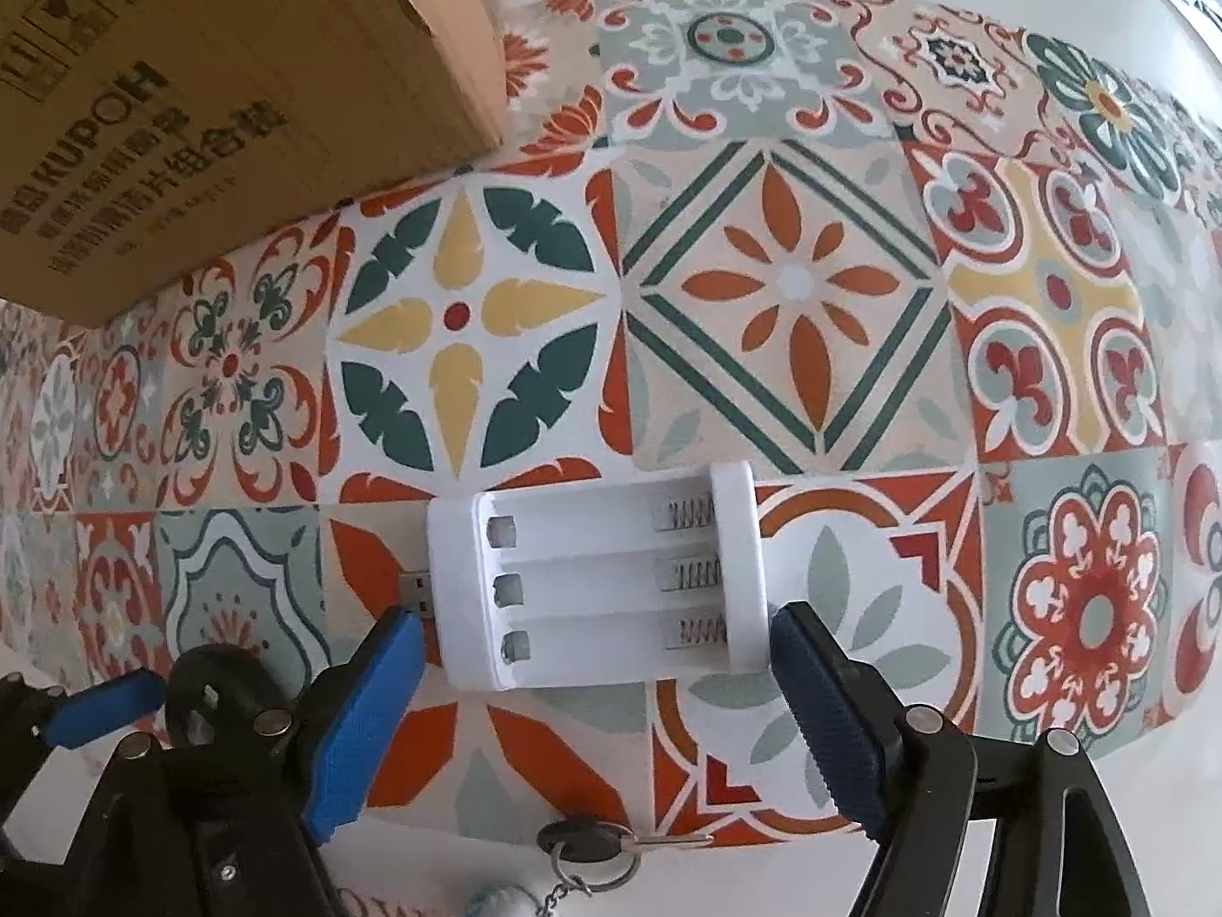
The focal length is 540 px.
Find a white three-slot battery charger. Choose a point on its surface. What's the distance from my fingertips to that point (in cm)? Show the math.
Where the fingertips would meet: pixel (599, 616), depth ~ 12.9 cm
White three-slot battery charger: pixel (597, 584), depth ~ 11.7 cm
Forward = object depth - fingertip depth = 11.7 - 12.9 = -1.2 cm
Right of the fingertips ~ -0.1 cm
Down from the fingertips ~ -1.1 cm
Distance = sqrt(forward**2 + right**2 + down**2) = sqrt((-1.2)**2 + (-0.1)**2 + (-1.1)**2) = 1.6 cm
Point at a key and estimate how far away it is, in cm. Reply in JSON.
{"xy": [588, 840], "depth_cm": 11.2}
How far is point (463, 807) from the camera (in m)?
0.13
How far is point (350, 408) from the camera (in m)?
0.14
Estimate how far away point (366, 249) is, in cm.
14.7
